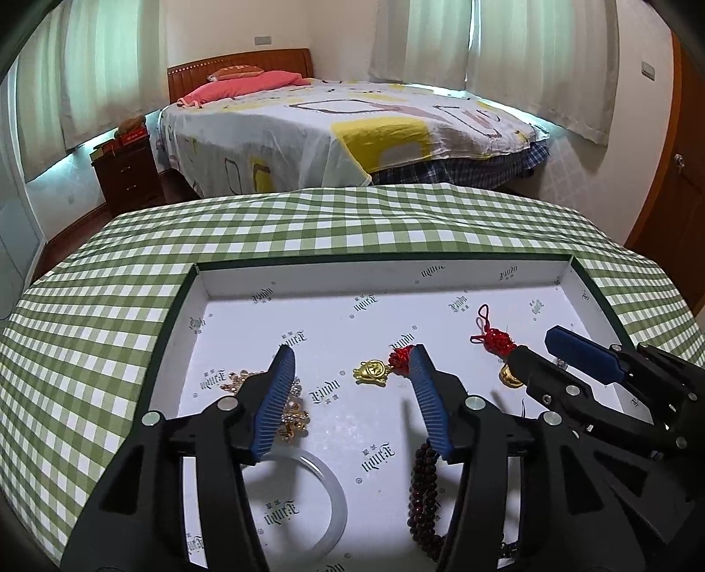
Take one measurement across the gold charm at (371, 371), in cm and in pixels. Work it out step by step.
Real span ≈ 2.0 cm
Edge pixels: (354, 369), (388, 374)
Span in the image = √((388 - 354)² + (374 - 369)²) = 34 px
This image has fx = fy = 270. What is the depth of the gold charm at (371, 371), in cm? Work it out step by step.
Distance from the camera = focal length × real span / span in the image = 270 × 2.0 / 34 = 15.9 cm
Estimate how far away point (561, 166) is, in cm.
109.9
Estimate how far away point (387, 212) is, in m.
0.319
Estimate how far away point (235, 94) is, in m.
1.338
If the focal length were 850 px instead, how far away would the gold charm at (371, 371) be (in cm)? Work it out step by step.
Distance from the camera = focal length × real span / span in the image = 850 × 2.0 / 34 = 50.0 cm
